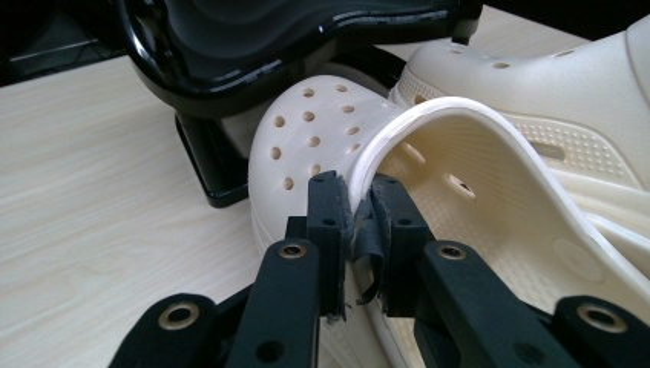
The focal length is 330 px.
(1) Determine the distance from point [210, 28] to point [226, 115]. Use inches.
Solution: The distance is about 2.6 inches.
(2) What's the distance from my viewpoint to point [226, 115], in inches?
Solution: Approximately 8.1 inches.
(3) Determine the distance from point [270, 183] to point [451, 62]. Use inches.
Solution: roughly 5.0 inches
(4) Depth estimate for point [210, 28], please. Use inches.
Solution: Approximately 8.7 inches.
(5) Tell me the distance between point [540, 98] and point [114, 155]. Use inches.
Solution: 13.6 inches or so.
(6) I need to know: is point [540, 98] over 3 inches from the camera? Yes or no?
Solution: yes
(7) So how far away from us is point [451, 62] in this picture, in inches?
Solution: Point [451, 62] sits about 7.6 inches away.
